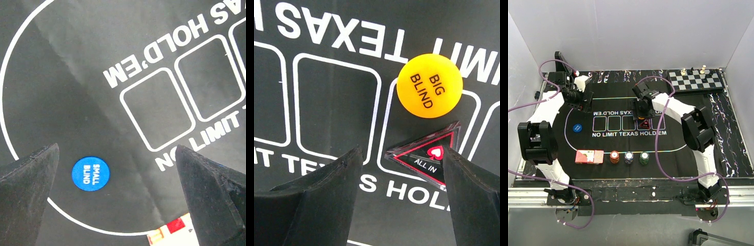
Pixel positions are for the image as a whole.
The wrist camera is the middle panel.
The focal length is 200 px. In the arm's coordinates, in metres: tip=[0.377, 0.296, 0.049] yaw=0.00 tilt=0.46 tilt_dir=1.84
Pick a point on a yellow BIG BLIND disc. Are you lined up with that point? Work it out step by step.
Yellow BIG BLIND disc: pixel (430, 85)
Spot straight below the gripper: (406, 135)
Offset right in the picture ≈ 0.018 m
Offset up in the picture ≈ 0.044 m
Picture right, in the arm's axes = (cos(yaw), sin(yaw)) = (cos(0.00), sin(0.00)) = (1.000, 0.000)
Picture up, in the arm's axes = (-sin(yaw), cos(yaw)) = (0.000, 1.000)
Move = offset right * picture right + offset up * picture up = 0.018 * (1.000, 0.000) + 0.044 * (0.000, 1.000) = (0.018, 0.044) m
Target = tip + move = (0.377, 0.296) + (0.018, 0.044) = (0.395, 0.340) m
Distance to move = sqrt(0.018^2 + 0.044^2) = 0.048 m
Lined up (within 0.02 m)? 0.048 >= 0.02, so no
